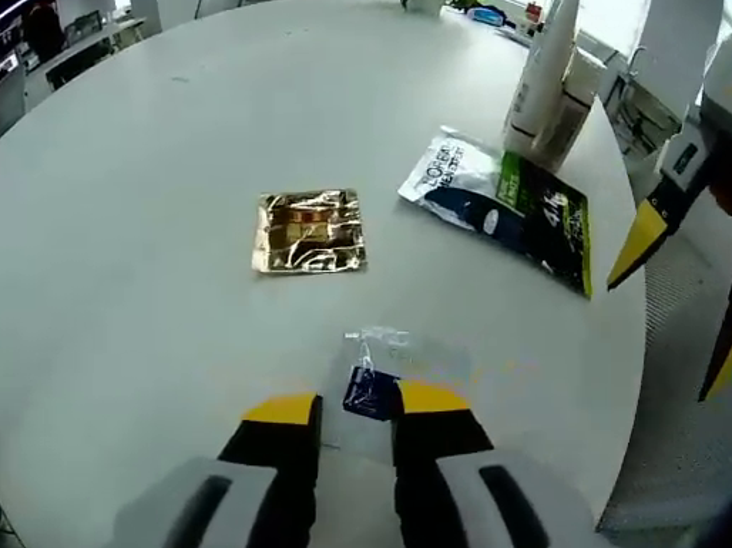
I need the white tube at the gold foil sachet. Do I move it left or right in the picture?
Left
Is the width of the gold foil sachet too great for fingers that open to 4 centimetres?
Yes
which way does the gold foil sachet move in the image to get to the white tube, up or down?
Up
